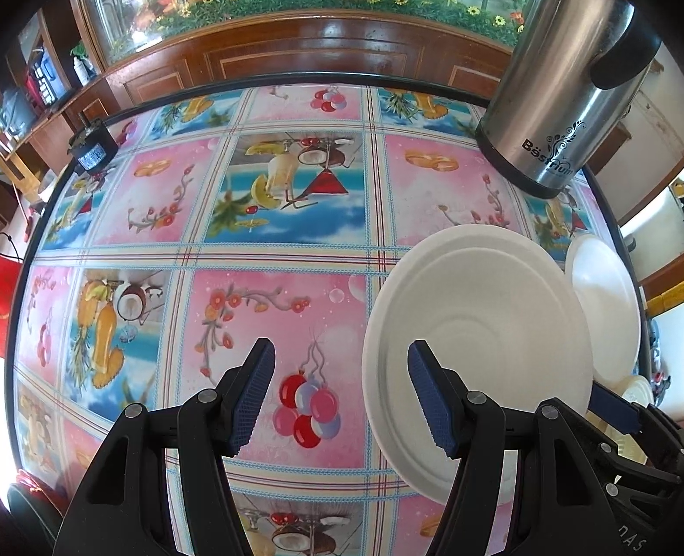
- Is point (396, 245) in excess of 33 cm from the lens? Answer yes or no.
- No
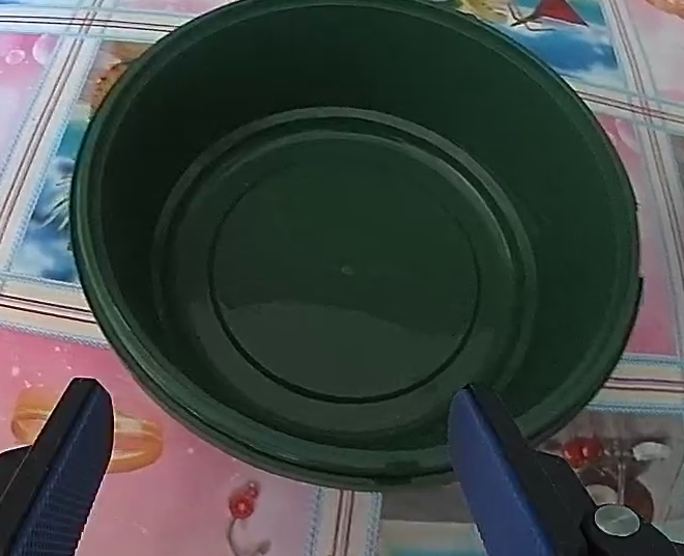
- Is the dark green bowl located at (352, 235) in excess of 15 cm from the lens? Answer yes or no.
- Yes
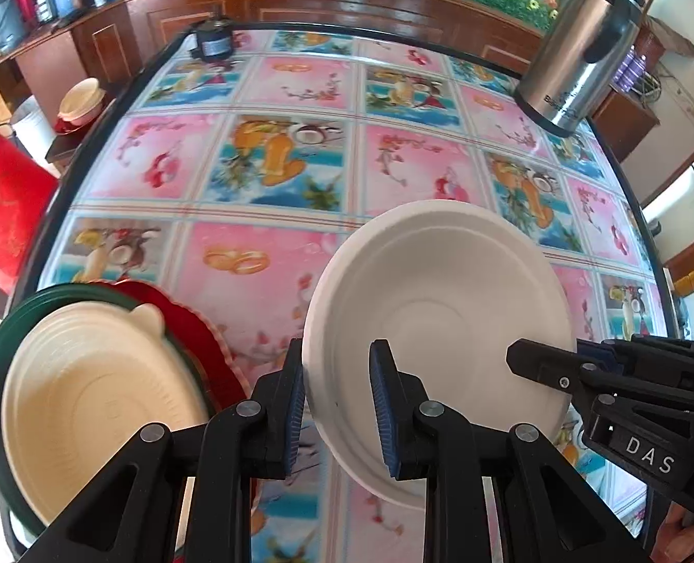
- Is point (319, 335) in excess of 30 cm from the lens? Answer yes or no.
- No
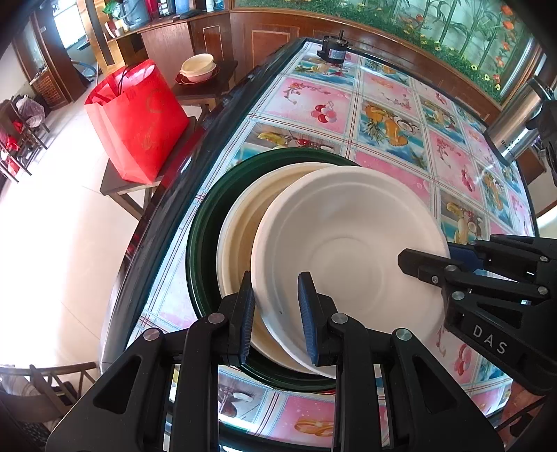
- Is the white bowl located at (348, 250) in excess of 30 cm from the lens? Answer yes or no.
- No
